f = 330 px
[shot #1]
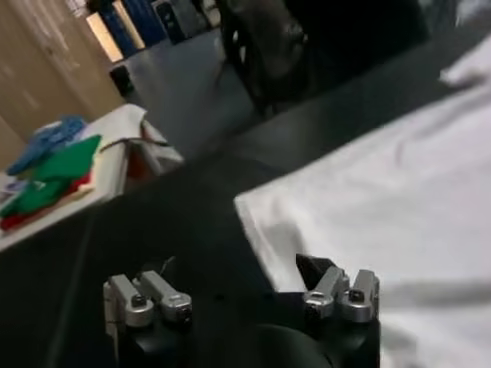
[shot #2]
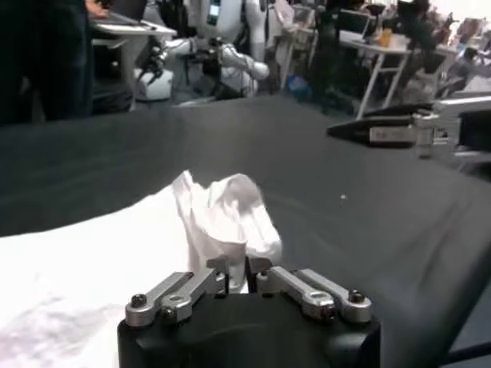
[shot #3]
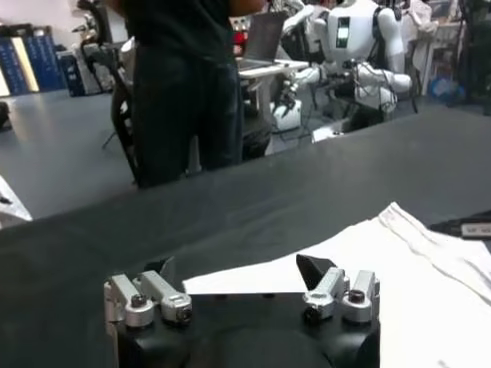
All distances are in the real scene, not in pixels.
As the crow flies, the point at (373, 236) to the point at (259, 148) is 1.3 meters.
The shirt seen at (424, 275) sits 0.3 meters from the camera.
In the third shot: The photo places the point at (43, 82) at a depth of 5.8 meters.
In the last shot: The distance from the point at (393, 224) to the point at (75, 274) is 0.4 meters.
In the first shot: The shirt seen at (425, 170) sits 0.4 meters from the camera.
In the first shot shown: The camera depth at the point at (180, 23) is 5.6 meters.
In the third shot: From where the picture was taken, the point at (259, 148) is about 1.6 meters away.
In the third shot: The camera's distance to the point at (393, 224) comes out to 0.4 meters.
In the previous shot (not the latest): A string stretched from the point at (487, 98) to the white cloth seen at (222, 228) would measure 0.2 meters.
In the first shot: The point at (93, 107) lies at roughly 2.0 meters from the camera.
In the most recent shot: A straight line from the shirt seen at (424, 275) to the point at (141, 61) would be 1.0 meters long.
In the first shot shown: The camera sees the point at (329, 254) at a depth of 0.3 meters.
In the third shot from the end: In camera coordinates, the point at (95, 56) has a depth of 2.2 meters.
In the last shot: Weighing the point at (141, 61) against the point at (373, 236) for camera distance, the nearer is the point at (373, 236).
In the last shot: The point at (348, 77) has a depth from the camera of 1.6 meters.
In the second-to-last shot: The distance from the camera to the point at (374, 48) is 3.3 meters.
